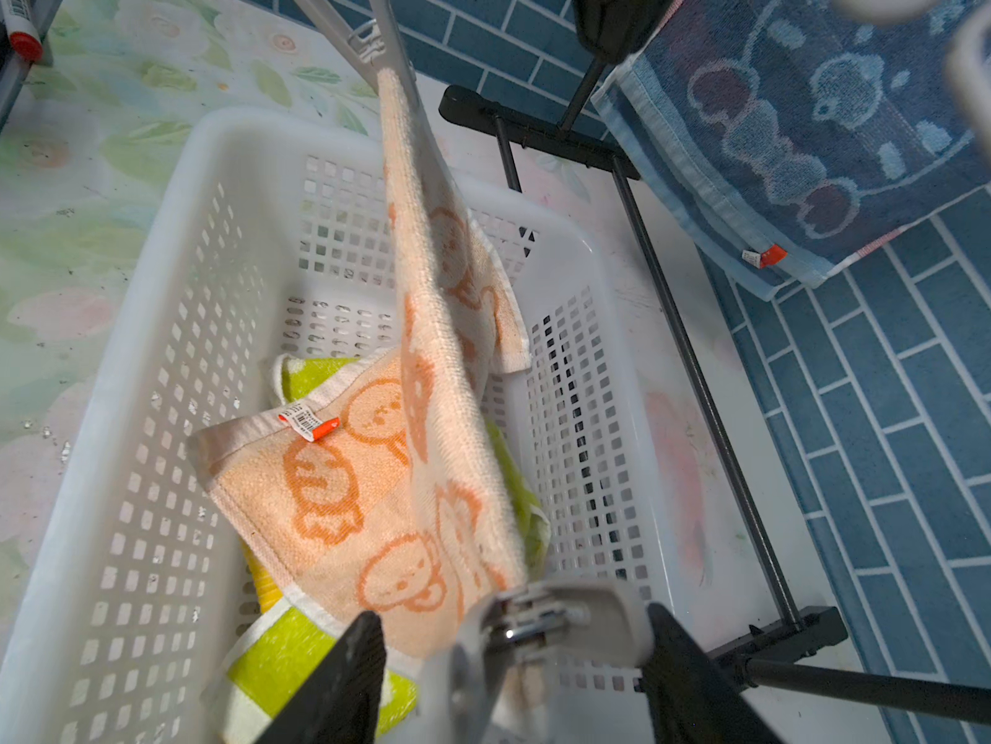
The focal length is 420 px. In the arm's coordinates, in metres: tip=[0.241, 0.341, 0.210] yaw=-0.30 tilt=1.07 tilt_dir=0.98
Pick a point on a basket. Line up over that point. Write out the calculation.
Basket: pixel (209, 149)
Going straight down, the gripper lands at: (352, 638)
Gap right in the picture ≈ -0.127 m
Gap up in the picture ≈ 0.199 m
Picture right, in the arm's axes = (cos(yaw), sin(yaw)) = (cos(-0.30), sin(-0.30)) = (0.955, -0.296)
Picture up, in the arm's axes = (-sin(yaw), cos(yaw)) = (0.296, 0.955)
Move = gap right × picture right + gap up × picture up = -0.127 × (0.955, -0.296) + 0.199 × (0.296, 0.955) = (-0.062, 0.228) m
New position = tip + move = (0.241, 0.341) + (-0.062, 0.228) = (0.179, 0.569) m
Length of the move = √((-0.062)² + 0.228²) = 0.236 m
Lined up before moving (within 0.02 m)? 0.236 ≥ 0.02, so no
